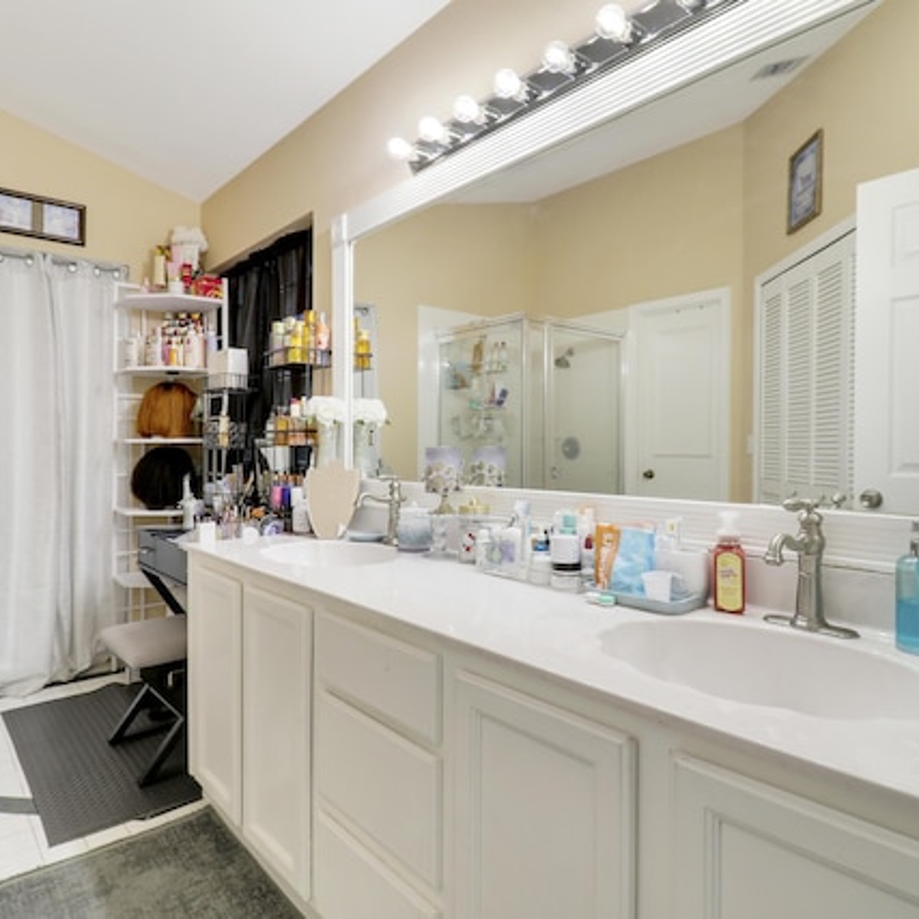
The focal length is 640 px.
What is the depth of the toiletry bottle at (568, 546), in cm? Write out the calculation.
Endpoints: (566, 510), (566, 590)
True size: about 17.8 cm
Apparent size = 590 - 510 = 80 px
Depth = focal length * true size / apparent size = 640 * 17.8 / 80 = 142.4 cm
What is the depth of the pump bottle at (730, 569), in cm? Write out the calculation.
Endpoints: (728, 511), (728, 613)
True size: about 19.7 cm
Apparent size = 613 - 511 = 102 px
Depth = focal length * true size / apparent size = 640 * 19.7 / 102 = 123.6 cm
